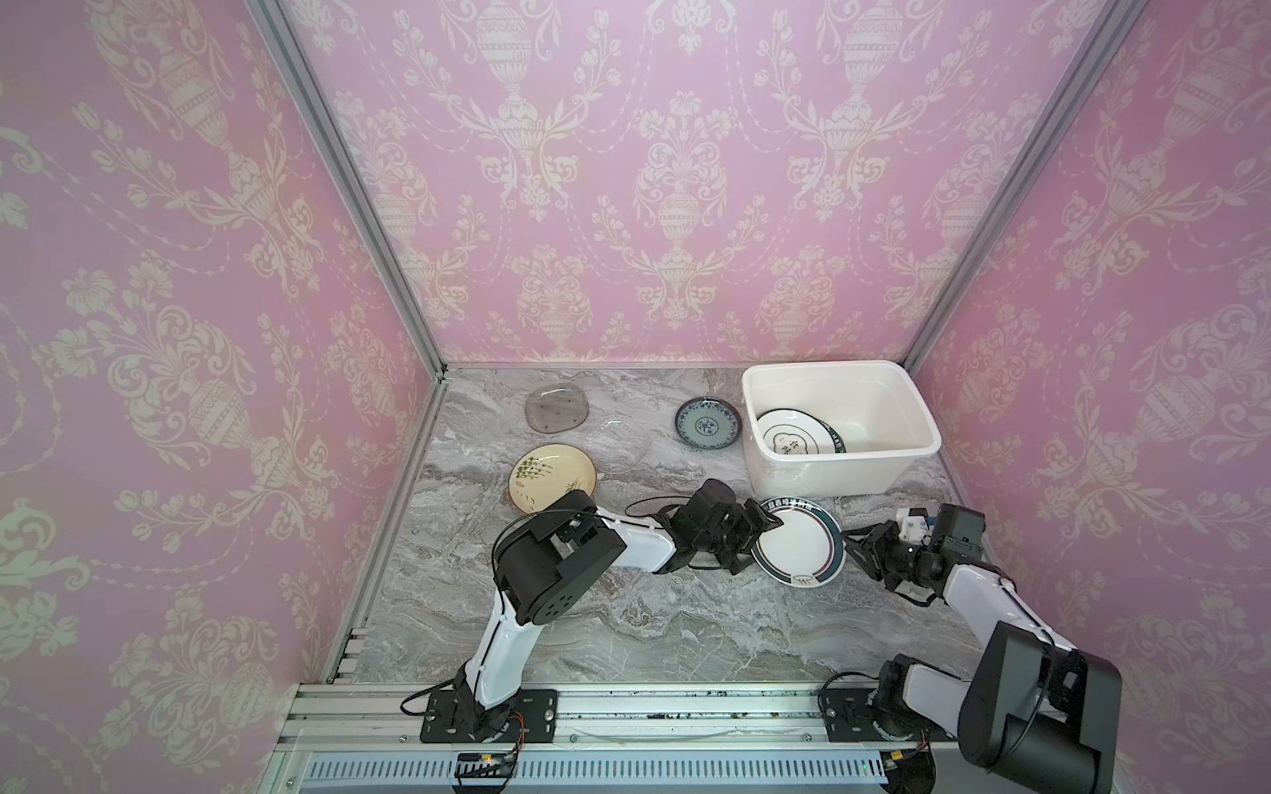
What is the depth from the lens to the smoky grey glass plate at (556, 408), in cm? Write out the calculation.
True size ≈ 15.1 cm
Edge pixels: (523, 408), (588, 408)
Size in the image = 588 - 523 = 65 px
Focal length ≈ 490 px
Depth = focal length * true size / size in the image = 490 * 15.1 / 65 = 113.8 cm
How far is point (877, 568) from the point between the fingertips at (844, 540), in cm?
9.6
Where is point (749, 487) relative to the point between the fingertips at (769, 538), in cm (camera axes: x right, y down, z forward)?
-1.4, -7.7, 11.1
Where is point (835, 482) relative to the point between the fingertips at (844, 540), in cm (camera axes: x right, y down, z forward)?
2.2, -9.1, 10.2
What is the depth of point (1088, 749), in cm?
41.0
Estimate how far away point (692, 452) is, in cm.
107.4
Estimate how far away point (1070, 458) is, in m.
0.807
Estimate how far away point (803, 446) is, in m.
1.034
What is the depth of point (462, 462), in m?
1.061
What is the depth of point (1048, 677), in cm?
45.5
